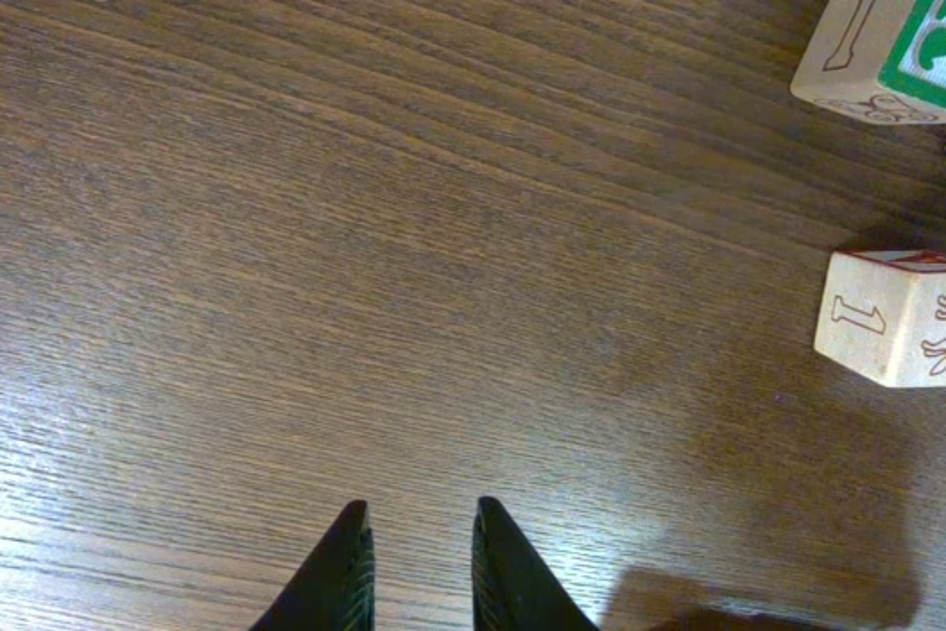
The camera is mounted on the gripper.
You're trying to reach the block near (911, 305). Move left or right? Right.
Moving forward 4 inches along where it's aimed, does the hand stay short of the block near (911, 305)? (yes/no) No.
